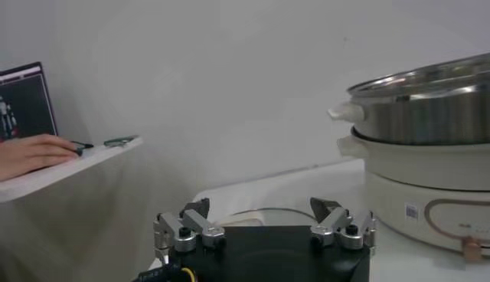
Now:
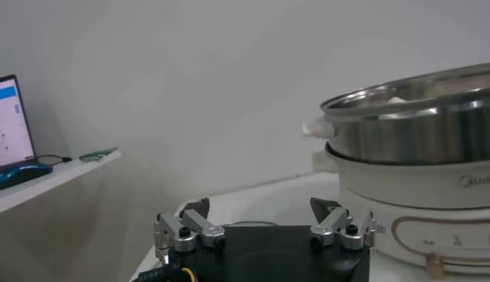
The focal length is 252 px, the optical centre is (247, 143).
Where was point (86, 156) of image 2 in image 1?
[110, 141]
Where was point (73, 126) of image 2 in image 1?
[95, 114]
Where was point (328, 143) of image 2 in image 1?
[354, 128]
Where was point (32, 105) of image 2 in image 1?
[56, 93]
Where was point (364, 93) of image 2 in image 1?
[391, 80]
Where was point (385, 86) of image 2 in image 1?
[415, 72]
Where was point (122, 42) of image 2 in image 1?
[143, 30]
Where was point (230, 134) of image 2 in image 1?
[248, 123]
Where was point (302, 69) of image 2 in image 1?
[323, 57]
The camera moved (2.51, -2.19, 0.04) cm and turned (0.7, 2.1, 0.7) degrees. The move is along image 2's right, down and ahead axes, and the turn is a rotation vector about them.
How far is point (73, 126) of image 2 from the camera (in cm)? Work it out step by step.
Same point in image 1: (95, 114)
Lens distortion: small
With the camera's turn undone = (95, 114) rotated by (-0.7, -2.1, -0.7) degrees = (82, 118)
Shift in x = 82 − 73 = 9 px, too small to triangulate
Depth ≈ 72.7 cm
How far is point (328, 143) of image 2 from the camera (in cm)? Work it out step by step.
Same point in image 1: (354, 128)
Lens distortion: small
With the camera's turn undone = (354, 128) rotated by (-0.7, -2.1, -0.7) degrees = (343, 130)
Shift in x = 343 − 328 = 15 px
Pixels from centre = 343 − 247 = 96 px
Depth = (focal length × move right − pixels from centre × move ahead) / shift = (252 × 2.51 − 96 × 0.04) / 15 = (632.52 − 3.84) / 15 = 628.68 / 15 = 41.9 cm
